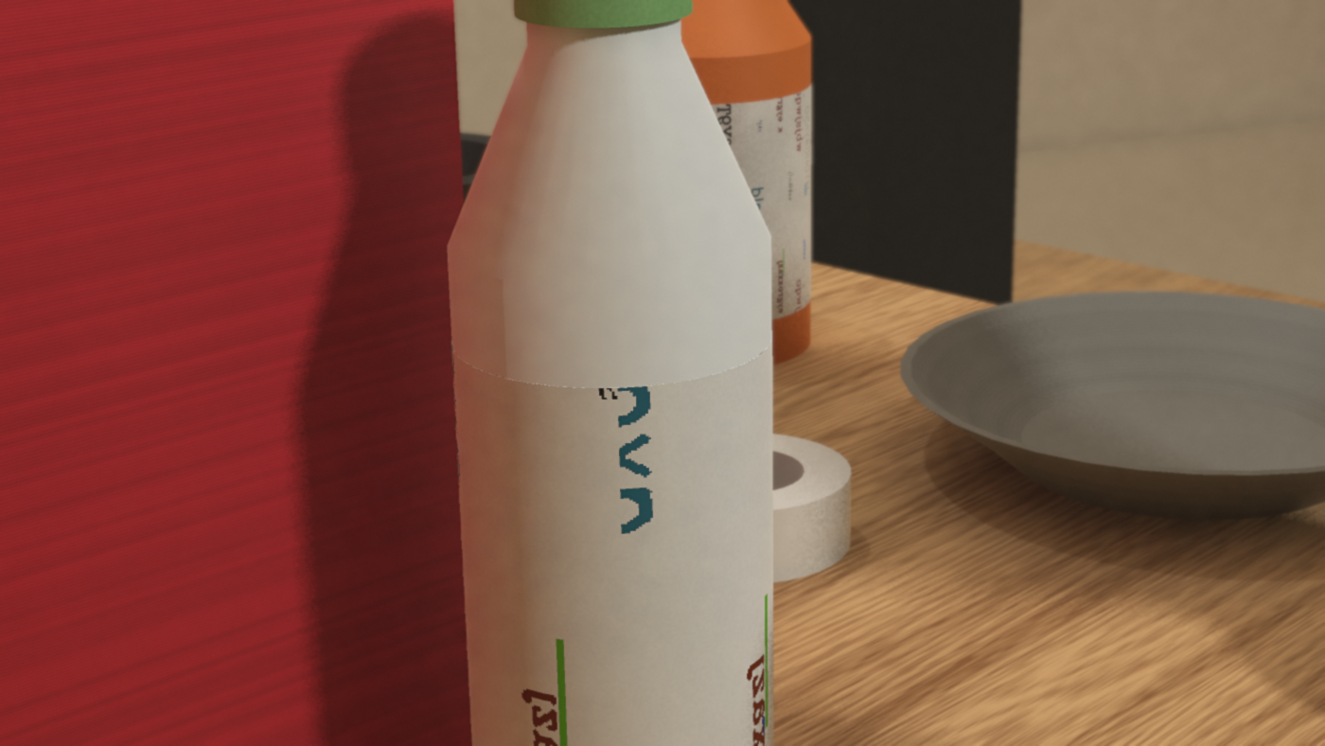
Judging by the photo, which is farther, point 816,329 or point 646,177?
point 816,329

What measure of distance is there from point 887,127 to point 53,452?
1.46m

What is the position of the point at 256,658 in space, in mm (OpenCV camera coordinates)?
(-75, 53, 414)

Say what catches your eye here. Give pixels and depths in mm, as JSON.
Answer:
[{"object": "plate", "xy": [1140, 398], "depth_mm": 655}]

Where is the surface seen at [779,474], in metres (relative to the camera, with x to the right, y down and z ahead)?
(0.030, 0.026, 0.579)

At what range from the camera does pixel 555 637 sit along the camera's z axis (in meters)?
0.39

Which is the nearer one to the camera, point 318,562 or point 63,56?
point 63,56

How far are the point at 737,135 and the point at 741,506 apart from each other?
303mm

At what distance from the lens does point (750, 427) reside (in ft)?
1.26

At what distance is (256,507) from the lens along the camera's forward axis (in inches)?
15.98

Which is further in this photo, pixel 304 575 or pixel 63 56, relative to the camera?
pixel 304 575

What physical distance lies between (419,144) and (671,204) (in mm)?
66

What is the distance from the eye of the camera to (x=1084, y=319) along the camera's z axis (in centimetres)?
67.8

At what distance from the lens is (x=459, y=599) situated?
0.44m

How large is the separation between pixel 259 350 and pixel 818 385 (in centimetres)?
30.9

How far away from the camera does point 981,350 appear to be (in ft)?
2.15

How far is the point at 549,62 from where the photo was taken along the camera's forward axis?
0.37 m

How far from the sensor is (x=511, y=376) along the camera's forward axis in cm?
37.3
